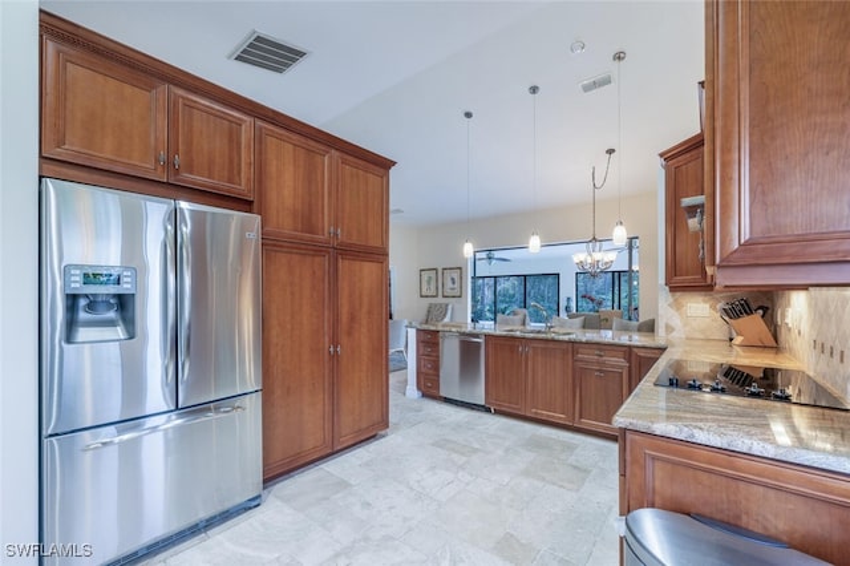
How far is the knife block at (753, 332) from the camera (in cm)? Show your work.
Edges: (732, 341), (776, 341)
True size ~ 32.8 cm
Apparent size = 776 - 732 = 44 px
Focal length ~ 360 px
Distance from the camera = focal length * true size / apparent size = 360 * 32.8 / 44 = 268.4 cm
